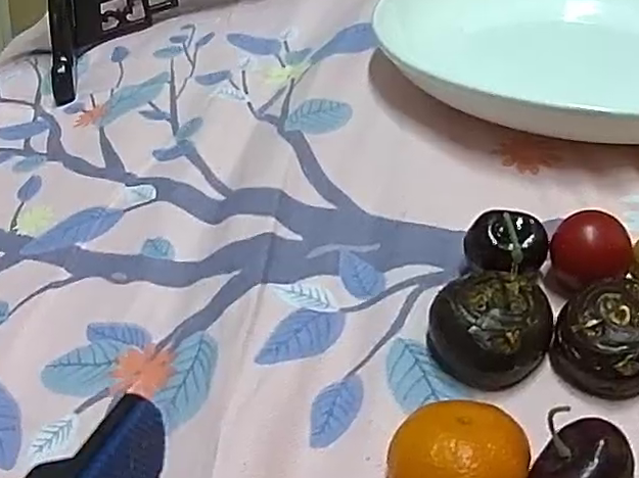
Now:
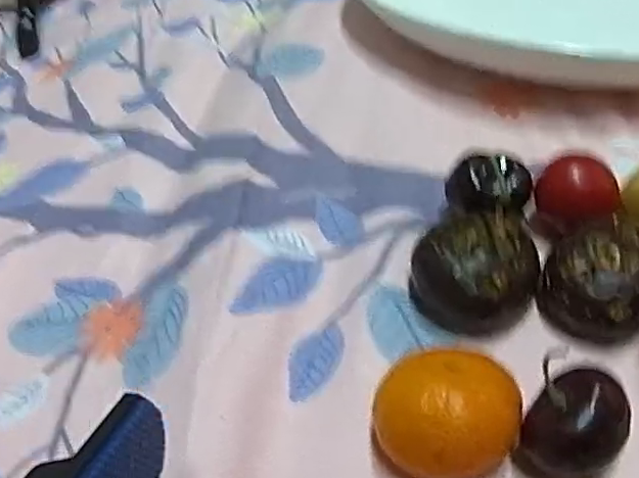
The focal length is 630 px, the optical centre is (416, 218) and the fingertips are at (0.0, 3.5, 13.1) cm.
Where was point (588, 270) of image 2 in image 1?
[598, 325]
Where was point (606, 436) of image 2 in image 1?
out of view
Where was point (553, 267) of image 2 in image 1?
[565, 322]
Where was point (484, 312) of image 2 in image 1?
[497, 366]
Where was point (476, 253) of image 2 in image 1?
[491, 309]
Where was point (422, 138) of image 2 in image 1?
[443, 194]
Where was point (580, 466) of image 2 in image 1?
out of view
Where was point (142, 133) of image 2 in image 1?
[173, 183]
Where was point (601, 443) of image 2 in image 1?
out of view
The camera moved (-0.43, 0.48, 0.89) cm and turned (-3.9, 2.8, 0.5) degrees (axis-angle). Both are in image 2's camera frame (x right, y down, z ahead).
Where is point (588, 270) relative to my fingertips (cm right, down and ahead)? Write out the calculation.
Same point in image 1: (598, 325)
Lens distortion: too large to triangulate
Depth ≈ 18.7 cm
Right of the camera ≈ 5.3 cm
Down from the camera ≈ 1.6 cm
Offset = (right, down, depth) − fingertips = (5.3, 1.6, 18.7) − (0.0, 3.5, 13.1) = (5.3, -1.9, 5.6) cm
Would closing now pinch that exact spot? no
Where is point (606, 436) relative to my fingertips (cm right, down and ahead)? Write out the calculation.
Same point in image 1: out of view, so can't triangulate
Depth ≈ 14.7 cm
Right of the camera ≈ 4.8 cm
Down from the camera ≈ 5.5 cm
Offset = (right, down, depth) − fingertips = (4.8, 5.5, 14.7) − (0.0, 3.5, 13.1) = (4.8, 2.0, 1.6) cm
Would closing now pinch that exact spot? no
